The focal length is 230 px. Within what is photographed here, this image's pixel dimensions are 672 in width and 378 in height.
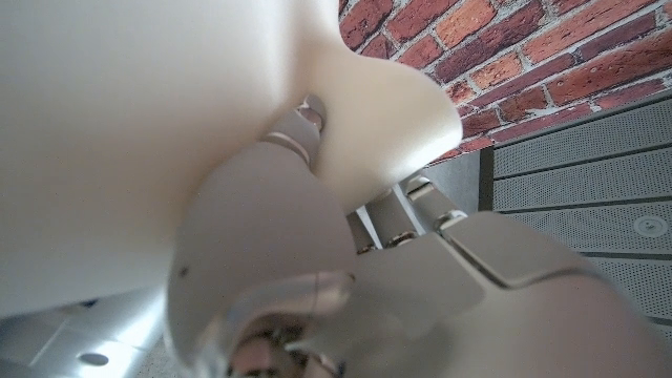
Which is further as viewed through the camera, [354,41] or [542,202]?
[542,202]

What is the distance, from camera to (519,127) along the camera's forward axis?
59.1 centimetres

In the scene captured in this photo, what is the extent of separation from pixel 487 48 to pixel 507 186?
111.4cm

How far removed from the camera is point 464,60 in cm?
48.8

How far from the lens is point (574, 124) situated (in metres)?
1.14

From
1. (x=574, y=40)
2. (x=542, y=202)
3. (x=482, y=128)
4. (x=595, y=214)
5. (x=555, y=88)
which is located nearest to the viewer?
(x=574, y=40)

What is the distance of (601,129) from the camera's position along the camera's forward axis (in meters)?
1.04

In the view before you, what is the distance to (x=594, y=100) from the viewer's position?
47.7cm

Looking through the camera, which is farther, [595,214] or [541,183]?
[541,183]

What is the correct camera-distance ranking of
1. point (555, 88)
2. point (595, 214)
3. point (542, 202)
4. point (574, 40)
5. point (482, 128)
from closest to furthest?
point (574, 40)
point (555, 88)
point (482, 128)
point (595, 214)
point (542, 202)

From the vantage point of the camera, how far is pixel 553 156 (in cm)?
116.8

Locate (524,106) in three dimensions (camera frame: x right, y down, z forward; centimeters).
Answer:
(45.5, -19.2, 55.0)

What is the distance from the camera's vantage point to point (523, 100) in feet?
1.78

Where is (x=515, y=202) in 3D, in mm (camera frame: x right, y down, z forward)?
(986, 34, 1252)

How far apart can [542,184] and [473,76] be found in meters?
1.01

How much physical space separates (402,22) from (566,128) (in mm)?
1249

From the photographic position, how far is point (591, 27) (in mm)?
388

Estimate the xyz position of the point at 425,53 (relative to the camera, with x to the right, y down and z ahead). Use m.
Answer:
(0.201, -0.277, 0.496)

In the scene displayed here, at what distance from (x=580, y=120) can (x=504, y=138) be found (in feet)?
2.95

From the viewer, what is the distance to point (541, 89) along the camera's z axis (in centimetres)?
51.0

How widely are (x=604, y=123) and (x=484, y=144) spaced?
874 mm

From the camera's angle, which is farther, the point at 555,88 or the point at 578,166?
the point at 578,166

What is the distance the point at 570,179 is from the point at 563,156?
4.51 inches
